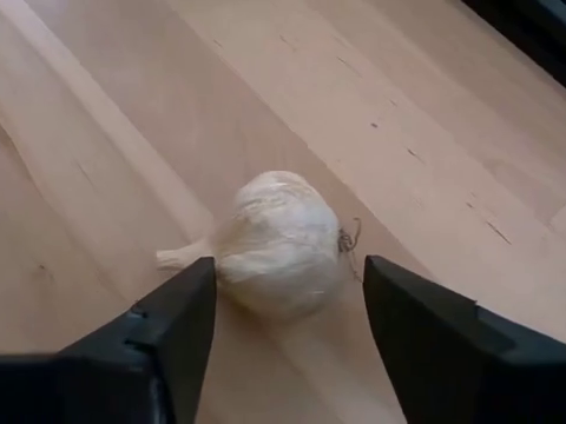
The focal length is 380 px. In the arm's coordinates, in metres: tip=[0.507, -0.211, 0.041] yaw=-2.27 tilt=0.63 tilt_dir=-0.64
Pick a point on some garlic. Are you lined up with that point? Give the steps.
Garlic: at (281, 245)
Where the gripper would land if lowered vertically: (286, 281)
Offset right in the image ~ -0.001 m
Offset up in the image ~ 0.011 m
Image right, in the arm's axes = (cos(yaw), sin(yaw)) = (cos(-2.27), sin(-2.27)) = (-0.644, -0.765)
Image up, in the arm's axes = (-sin(yaw), cos(yaw)) = (0.765, -0.644)
Move = offset right * image right + offset up * image up = -0.001 * (-0.644, -0.765) + 0.011 * (0.765, -0.644) = (0.009, -0.006) m
New position = tip + move = (0.507, -0.211) + (0.009, -0.006) = (0.516, -0.217) m
Distance to move = sqrt(0.009**2 + (-0.006)**2) = 0.011 m
Lined up (within 0.02 m)? 0.011 < 0.02, so yes
